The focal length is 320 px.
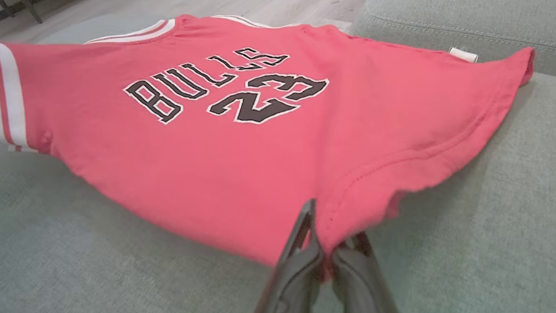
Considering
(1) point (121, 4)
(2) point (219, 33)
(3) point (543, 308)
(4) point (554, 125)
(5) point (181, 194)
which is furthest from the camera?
(1) point (121, 4)

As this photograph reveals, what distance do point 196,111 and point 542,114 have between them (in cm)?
26.9

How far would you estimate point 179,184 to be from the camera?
0.650 feet

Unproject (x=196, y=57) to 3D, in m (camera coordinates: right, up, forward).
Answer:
(-0.078, 0.097, 0.341)

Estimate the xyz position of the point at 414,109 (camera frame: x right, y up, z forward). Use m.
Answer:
(0.091, 0.032, 0.209)

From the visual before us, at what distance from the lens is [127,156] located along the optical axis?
0.736ft

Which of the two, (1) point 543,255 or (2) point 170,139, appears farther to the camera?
(2) point 170,139

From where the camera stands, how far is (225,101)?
0.267 m

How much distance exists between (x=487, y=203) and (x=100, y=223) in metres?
0.254

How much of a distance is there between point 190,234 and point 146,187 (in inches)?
1.77

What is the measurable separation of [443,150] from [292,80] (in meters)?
0.145

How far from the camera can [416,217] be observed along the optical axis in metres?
0.181

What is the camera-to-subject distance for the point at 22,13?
1.931 metres

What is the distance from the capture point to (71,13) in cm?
177.5

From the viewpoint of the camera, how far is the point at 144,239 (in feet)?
0.712

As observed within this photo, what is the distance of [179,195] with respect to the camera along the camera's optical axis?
0.628ft

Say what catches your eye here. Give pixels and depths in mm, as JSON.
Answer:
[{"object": "garment", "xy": [198, 136], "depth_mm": 234}]

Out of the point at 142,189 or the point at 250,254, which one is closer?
the point at 250,254
